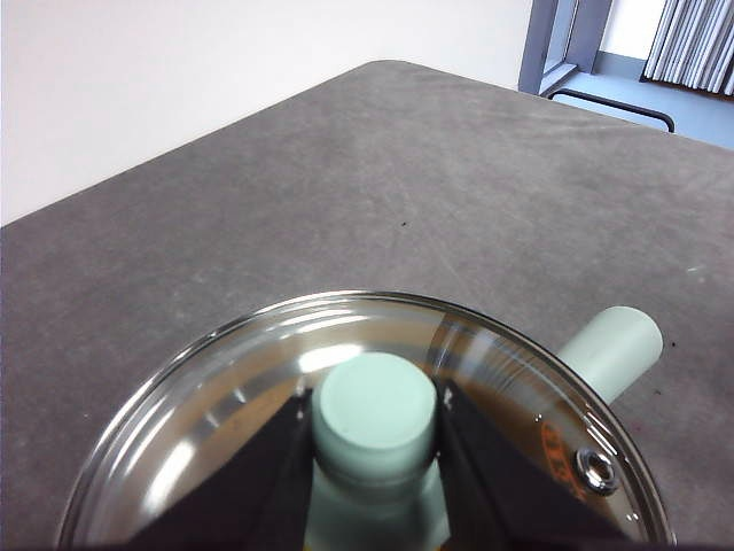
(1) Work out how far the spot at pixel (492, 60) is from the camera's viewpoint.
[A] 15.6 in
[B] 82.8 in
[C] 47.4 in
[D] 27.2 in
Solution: C
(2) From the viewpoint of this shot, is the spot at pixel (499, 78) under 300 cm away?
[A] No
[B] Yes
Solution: B
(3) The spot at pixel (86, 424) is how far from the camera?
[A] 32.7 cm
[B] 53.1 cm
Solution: A
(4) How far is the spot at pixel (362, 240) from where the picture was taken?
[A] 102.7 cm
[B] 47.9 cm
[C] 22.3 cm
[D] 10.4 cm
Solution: B
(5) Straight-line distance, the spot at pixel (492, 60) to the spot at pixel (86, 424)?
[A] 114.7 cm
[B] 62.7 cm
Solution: A
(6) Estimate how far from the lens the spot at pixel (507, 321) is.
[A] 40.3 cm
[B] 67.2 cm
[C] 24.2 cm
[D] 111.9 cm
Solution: A
